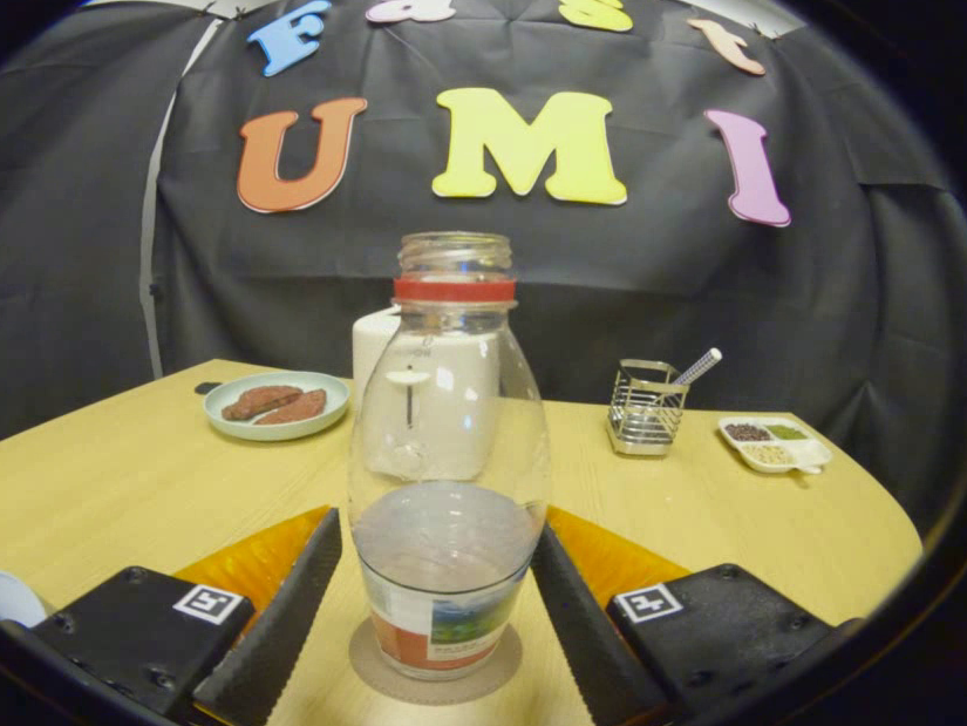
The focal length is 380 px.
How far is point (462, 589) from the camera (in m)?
0.096
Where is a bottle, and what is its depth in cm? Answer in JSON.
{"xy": [448, 462], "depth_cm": 9.5}
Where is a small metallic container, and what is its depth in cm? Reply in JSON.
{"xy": [646, 406], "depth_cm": 38.8}
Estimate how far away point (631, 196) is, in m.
0.534
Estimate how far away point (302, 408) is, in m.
0.488
